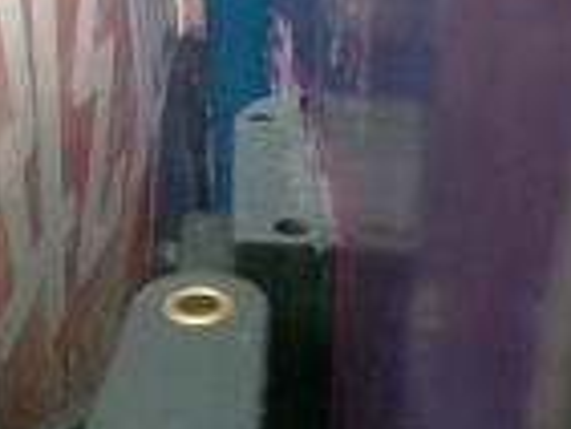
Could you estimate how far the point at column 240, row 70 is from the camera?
23.5 cm.
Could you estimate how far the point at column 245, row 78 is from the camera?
23.6 cm.
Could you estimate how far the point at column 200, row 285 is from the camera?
8.4 cm.
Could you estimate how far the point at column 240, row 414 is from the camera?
6.9 cm.
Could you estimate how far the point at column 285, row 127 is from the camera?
12.0 cm.
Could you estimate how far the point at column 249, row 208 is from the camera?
9.9 cm.
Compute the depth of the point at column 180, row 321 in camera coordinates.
7.8 cm.
